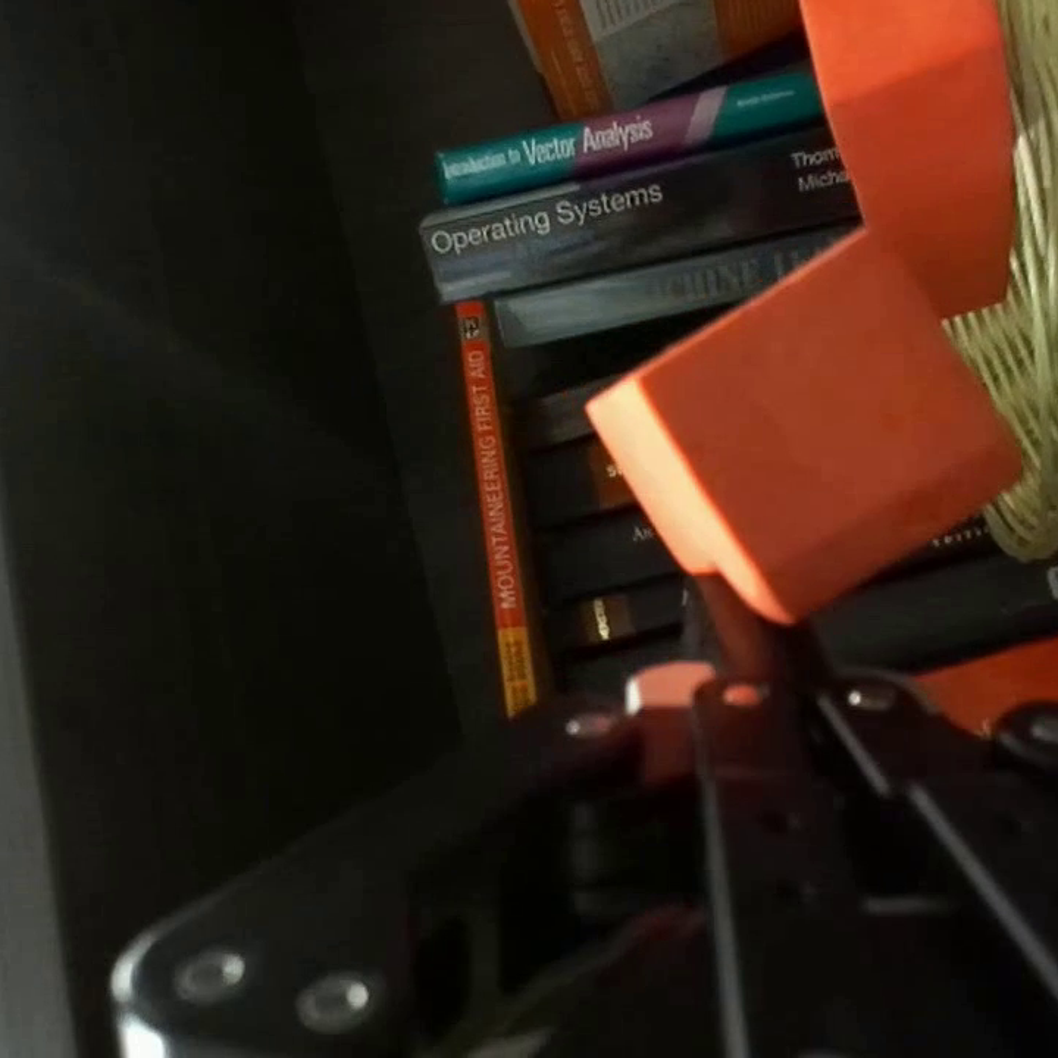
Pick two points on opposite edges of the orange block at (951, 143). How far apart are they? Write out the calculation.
Physical span: about 3.8 cm
Endpoints: (845, 163), (1013, 133)
Apparent span = sqrt((1013 - 845)^2 + (163 - 133)^2) = 171 px
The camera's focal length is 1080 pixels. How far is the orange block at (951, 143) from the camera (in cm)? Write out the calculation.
Distance from the camera = focal length * physical span / apparent span = 1080 * 3.8 / 171 = 24.0 cm
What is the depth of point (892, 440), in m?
0.145
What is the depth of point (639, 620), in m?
0.429
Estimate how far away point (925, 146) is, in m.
0.249
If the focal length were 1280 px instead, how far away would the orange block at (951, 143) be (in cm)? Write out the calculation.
Distance from the camera = focal length * physical span / apparent span = 1280 * 3.8 / 171 = 28.4 cm
